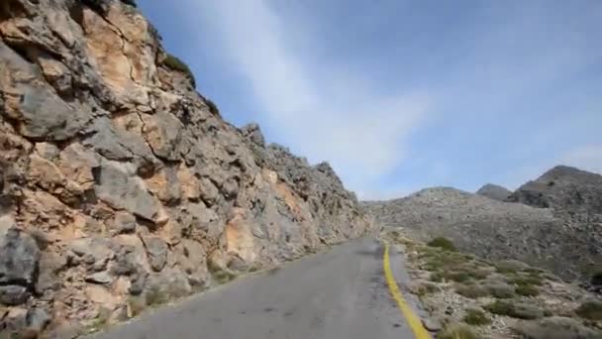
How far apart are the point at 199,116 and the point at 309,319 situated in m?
18.1

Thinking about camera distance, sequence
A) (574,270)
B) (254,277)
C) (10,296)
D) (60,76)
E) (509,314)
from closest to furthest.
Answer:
(10,296), (509,314), (60,76), (254,277), (574,270)

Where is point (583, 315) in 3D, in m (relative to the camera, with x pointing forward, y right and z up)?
(9.62, 6.53, -3.37)

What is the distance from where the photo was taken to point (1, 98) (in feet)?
34.5

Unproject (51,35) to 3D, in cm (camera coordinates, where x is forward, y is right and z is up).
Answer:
(1291, -772, 416)

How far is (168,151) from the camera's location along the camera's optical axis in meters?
18.1

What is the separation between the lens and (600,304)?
10.2m

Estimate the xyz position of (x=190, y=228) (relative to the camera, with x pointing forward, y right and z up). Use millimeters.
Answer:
(18641, -4941, -2637)

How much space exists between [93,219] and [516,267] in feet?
68.0

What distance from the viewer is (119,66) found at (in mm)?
17469

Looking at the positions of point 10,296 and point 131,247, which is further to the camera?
point 131,247

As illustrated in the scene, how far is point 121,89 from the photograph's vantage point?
16.6 meters

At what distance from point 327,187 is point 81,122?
61828 mm

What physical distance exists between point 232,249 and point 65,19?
13.5 m

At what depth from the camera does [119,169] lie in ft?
46.5

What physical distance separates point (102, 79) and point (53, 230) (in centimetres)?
696

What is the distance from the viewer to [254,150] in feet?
132

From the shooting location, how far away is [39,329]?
8.38 metres

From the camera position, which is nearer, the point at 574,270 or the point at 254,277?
the point at 254,277

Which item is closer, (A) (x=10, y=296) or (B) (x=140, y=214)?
(A) (x=10, y=296)

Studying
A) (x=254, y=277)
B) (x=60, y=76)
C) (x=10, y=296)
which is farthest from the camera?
(x=254, y=277)

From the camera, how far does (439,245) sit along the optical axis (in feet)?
196

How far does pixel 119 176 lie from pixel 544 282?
52.8ft
